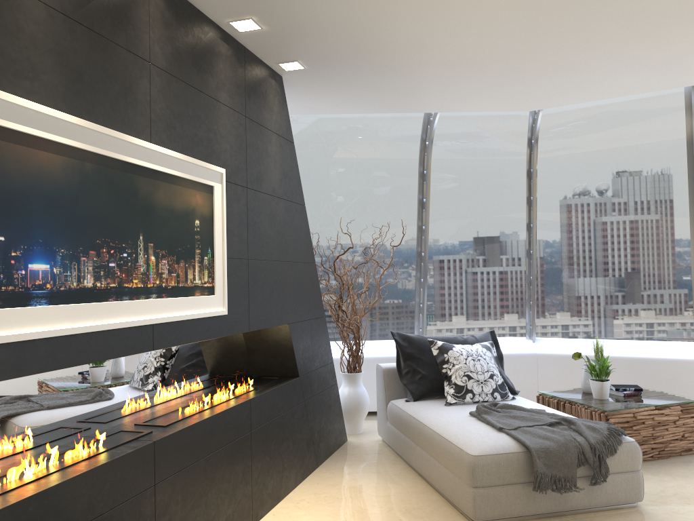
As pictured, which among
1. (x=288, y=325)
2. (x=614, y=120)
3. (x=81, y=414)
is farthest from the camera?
(x=614, y=120)

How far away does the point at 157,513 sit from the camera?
8.82ft

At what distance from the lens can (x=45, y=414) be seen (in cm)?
257

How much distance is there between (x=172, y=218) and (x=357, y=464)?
278 centimetres

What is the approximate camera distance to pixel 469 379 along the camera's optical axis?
479 cm

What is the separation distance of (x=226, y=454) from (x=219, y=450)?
76 mm

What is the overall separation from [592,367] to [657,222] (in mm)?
1936

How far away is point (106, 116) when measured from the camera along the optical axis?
244 cm

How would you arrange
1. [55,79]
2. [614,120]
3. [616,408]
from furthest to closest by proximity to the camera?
[614,120], [616,408], [55,79]

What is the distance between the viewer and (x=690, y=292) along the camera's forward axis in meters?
6.08

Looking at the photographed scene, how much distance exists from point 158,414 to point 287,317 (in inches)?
47.6

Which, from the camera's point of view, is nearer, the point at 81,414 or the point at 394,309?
the point at 81,414

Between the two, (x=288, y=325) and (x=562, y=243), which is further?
(x=562, y=243)

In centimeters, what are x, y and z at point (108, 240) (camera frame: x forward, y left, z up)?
(242, 96, 8)

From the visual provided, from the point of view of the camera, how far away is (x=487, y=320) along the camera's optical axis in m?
6.93

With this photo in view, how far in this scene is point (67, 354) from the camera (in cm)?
220

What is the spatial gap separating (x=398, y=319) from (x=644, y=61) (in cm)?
374

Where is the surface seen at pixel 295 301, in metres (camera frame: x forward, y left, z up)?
(4.34, 0.37, -0.30)

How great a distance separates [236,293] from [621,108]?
4347 millimetres

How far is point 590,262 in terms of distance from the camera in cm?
646

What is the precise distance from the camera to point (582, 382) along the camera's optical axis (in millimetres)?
5279

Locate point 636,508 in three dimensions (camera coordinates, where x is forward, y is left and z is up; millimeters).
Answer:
(3736, -1797, -1540)

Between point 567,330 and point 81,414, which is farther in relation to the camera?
point 567,330
